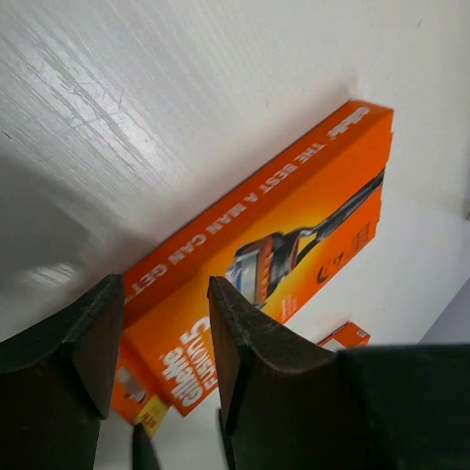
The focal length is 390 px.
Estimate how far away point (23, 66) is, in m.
0.105
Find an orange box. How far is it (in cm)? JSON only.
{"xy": [291, 225], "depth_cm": 18.2}
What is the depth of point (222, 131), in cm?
16.2
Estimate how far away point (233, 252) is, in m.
0.166
